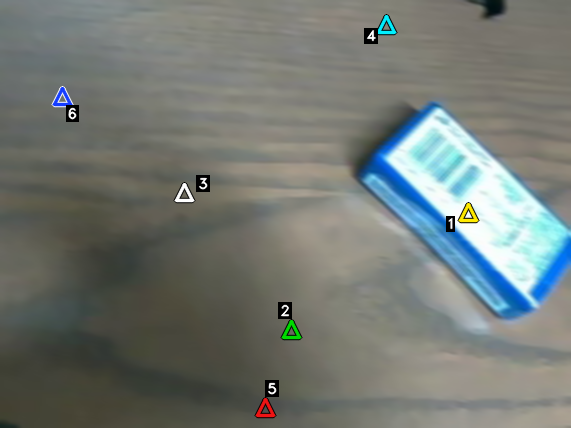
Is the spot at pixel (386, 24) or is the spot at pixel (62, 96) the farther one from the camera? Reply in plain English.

The spot at pixel (386, 24) is more distant.

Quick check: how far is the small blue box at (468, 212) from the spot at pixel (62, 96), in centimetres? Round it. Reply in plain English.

About 14 cm apart.

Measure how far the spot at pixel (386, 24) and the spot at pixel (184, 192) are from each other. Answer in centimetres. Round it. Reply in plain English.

12 cm or so.

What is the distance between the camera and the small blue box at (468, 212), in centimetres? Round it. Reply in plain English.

The small blue box at (468, 212) sits about 22 cm away.

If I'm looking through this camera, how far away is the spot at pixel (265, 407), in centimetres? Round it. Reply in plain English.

Estimated at 20 cm.

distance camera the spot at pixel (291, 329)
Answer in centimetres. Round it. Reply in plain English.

It's about 21 cm away.

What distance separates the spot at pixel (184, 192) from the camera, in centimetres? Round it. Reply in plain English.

22 cm or so.

